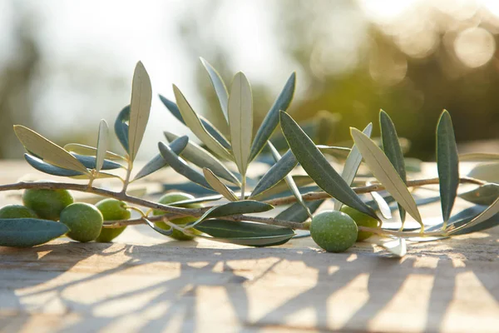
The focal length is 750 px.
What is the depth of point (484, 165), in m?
0.456
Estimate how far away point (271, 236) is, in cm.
35.1
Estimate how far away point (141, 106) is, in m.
0.347
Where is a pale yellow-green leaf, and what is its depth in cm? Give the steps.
Location: (240, 121)
Opposite edges: (239, 72), (243, 176)
Span in the image = sqrt((243 - 239)^2 + (176 - 72)^2) = 104 px
Actual span ≈ 4.8 cm
Depth = focal length * actual span / span in the image = 750 * 4.8 / 104 = 34.6 cm
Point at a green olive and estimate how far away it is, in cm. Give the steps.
Location: (333, 231)
Opposite edges: (311, 223), (356, 239)
Span in the image = sqrt((356 - 311)^2 + (239 - 223)^2) = 48 px
Actual span ≈ 2.2 cm
Depth = focal length * actual span / span in the image = 750 * 2.2 / 48 = 34.4 cm
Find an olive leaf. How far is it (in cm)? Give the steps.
Location: (447, 164)
Opposite edges: (445, 110), (447, 220)
Span in the image = sqrt((447 - 445)^2 + (220 - 110)^2) = 110 px
Actual span ≈ 5.2 cm
Depth = focal length * actual span / span in the image = 750 * 5.2 / 110 = 35.5 cm
